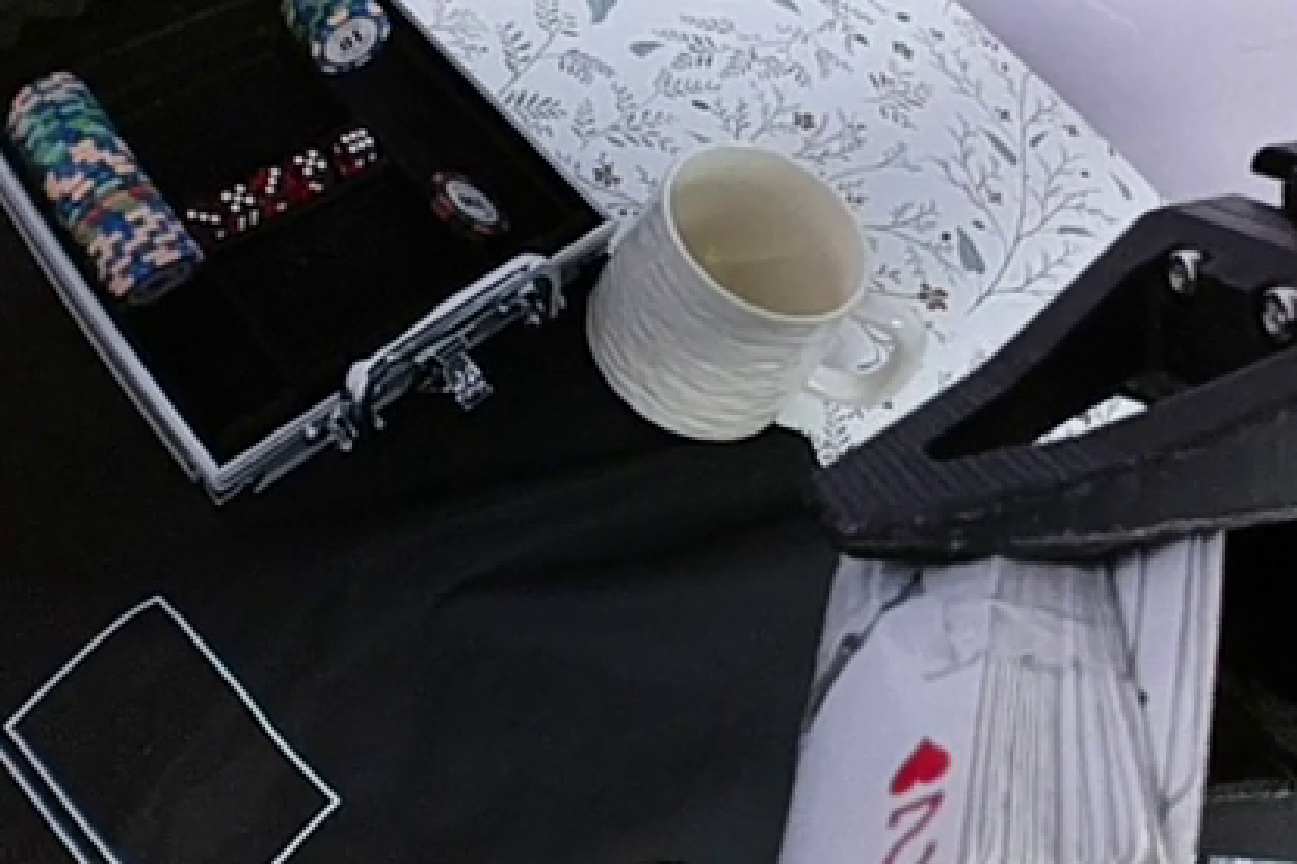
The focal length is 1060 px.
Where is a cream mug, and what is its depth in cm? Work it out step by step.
Position in the image: (749, 238)
Edges: (611, 387), (859, 231)
Size in pixels = √((859 - 611)² + (387 - 231)²) = 293 px
True size ≈ 11.9 cm
Depth = focal length × true size / size in pixels = 1060 × 11.9 / 293 = 43.1 cm
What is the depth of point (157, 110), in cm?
38.8
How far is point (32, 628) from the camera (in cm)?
28.4
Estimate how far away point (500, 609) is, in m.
0.365
